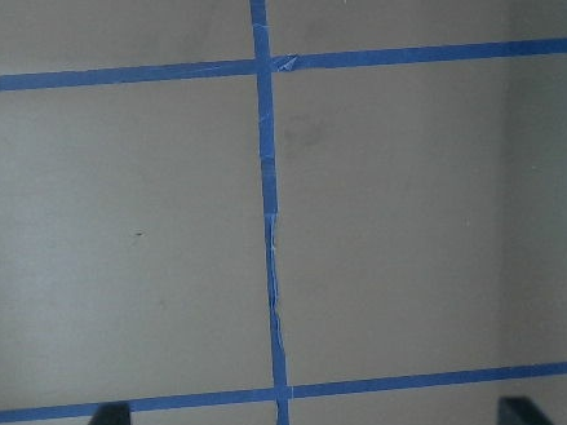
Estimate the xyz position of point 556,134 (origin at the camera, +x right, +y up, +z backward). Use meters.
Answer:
(0.193, 0.055, -0.430)

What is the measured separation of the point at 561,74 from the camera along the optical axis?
420mm

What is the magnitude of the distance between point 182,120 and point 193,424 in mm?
229

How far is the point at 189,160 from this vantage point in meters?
0.41

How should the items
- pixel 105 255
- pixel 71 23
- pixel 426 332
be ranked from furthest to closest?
pixel 426 332 → pixel 105 255 → pixel 71 23

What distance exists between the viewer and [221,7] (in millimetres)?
391

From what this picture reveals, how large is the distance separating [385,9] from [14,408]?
0.39 m

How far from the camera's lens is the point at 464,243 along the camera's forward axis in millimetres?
443

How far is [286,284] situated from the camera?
0.44m

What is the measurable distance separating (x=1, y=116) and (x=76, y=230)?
9.1 cm

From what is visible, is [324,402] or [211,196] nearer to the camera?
[211,196]

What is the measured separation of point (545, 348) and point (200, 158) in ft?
0.98

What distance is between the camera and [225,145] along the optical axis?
0.41m

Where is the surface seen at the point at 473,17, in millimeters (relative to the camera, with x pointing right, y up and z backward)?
(128, 132, -406)

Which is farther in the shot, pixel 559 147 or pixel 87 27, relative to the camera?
pixel 559 147

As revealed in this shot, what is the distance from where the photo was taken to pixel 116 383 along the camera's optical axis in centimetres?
44.7

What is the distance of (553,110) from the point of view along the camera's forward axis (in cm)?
42.5

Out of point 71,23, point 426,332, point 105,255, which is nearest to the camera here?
point 71,23

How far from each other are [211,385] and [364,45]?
0.27m

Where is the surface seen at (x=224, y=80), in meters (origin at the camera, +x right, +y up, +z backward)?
(-0.040, 0.089, -0.403)

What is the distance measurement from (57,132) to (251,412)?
25.0 centimetres

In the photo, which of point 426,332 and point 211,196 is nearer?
point 211,196

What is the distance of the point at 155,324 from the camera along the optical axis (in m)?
0.44
